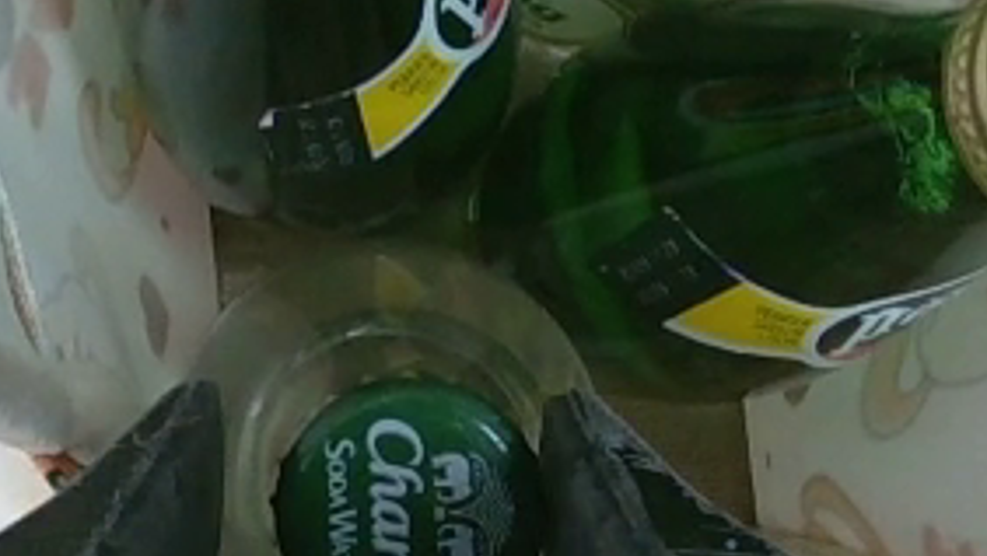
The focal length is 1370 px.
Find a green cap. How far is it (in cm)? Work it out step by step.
Pixel: (407, 508)
Edge pixels: (274, 512), (540, 512)
Apparent span = 540 - 274 = 266 px
Actual span ~ 2.6 cm
Distance from the camera = focal length * actual span / apparent span = 1370 * 2.6 / 266 = 13.4 cm
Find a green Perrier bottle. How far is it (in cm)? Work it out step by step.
Pixel: (750, 187)
Edge pixels: (848, 7), (937, 301)
Apparent span = sqrt((937 - 848)**2 + (301 - 7)**2) = 307 px
Actual span ~ 3.8 cm
Distance from the camera = focal length * actual span / apparent span = 1370 * 3.8 / 307 = 17.0 cm
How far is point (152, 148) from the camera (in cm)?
24.1
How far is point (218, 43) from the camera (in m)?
0.18
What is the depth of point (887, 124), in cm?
15.1
